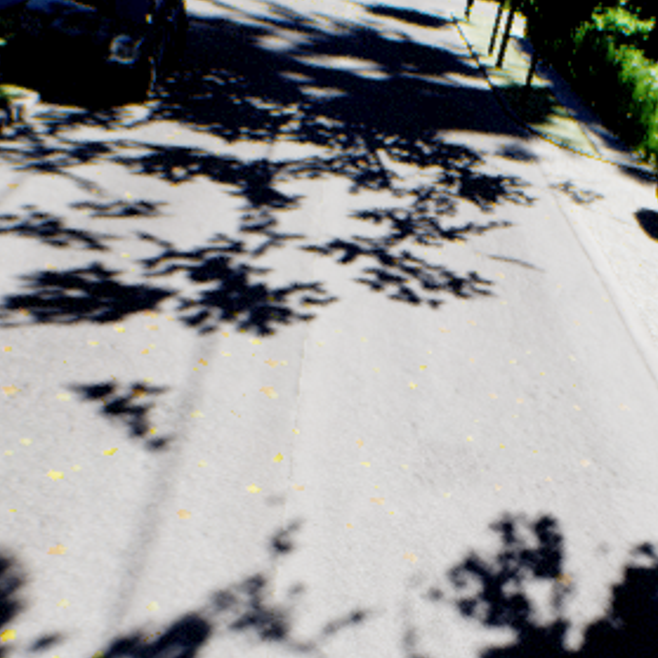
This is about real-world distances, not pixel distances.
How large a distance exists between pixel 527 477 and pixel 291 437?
2214mm

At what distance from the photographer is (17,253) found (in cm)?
917

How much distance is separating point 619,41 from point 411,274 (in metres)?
18.4

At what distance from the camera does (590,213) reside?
48.0 feet

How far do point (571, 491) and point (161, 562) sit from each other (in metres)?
3.71

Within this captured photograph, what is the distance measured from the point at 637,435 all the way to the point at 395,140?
9925 mm

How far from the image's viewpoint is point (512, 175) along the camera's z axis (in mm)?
15864

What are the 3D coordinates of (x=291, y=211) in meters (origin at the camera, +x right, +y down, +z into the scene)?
(-0.44, -1.58, 11.78)

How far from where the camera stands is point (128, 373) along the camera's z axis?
24.3ft

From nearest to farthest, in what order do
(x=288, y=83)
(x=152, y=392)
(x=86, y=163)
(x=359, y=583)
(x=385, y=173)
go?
(x=359, y=583), (x=152, y=392), (x=86, y=163), (x=385, y=173), (x=288, y=83)

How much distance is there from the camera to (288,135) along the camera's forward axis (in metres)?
15.1

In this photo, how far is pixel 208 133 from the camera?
14211 mm

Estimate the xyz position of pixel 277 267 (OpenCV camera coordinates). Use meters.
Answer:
(-0.56, -0.67, 9.99)

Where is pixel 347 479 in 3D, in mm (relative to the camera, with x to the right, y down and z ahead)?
(165, 1295, 6441)

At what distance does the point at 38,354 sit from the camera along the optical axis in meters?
7.48

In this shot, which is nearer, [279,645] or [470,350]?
[279,645]

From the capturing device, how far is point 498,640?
501cm

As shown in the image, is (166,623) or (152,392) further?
(152,392)

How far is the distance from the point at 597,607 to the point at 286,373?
3.84m

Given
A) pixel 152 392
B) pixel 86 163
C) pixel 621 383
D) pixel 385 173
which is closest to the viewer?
pixel 152 392

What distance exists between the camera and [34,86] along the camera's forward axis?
14116 millimetres

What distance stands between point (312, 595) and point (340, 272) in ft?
18.4

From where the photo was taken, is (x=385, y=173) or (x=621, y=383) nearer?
(x=621, y=383)
